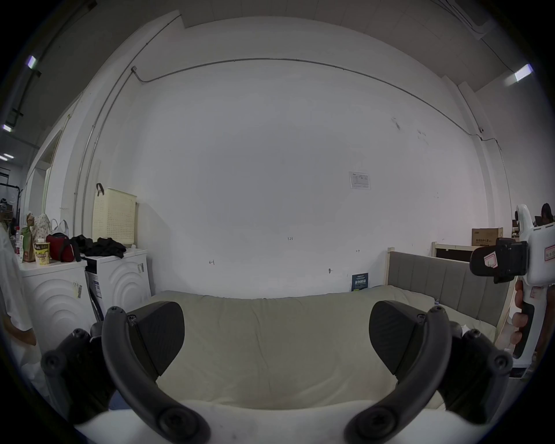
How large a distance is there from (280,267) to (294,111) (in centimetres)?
148.6

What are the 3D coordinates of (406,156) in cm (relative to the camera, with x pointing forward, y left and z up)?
(143.6, -150.4, 77.4)

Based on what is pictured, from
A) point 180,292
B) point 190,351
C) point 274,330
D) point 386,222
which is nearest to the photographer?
point 190,351

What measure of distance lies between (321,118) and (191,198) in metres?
1.457

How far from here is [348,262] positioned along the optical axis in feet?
4.372

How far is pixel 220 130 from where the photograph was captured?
1.335 metres

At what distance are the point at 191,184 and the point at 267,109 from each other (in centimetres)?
102.9

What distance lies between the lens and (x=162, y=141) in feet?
4.248

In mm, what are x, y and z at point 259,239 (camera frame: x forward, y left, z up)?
(1297, 147, -132)

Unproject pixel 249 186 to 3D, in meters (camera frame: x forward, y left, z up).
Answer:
(1.319, 0.233, 0.294)

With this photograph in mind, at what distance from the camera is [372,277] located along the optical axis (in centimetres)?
133.4

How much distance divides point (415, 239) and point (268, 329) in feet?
5.657

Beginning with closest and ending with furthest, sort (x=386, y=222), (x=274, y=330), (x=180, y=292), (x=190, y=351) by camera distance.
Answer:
(x=190, y=351), (x=274, y=330), (x=180, y=292), (x=386, y=222)

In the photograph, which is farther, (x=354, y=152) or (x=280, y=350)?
(x=354, y=152)

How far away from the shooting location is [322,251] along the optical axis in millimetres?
1324

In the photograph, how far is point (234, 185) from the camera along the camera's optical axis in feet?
4.305

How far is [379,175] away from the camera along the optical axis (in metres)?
1.401

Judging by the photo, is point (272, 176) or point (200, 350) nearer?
point (200, 350)

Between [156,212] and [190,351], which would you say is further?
[156,212]

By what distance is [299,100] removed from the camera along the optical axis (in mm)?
1419

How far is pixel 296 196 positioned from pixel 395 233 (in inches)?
42.25

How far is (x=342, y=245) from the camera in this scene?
1339mm

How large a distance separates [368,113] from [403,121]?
58.5 cm
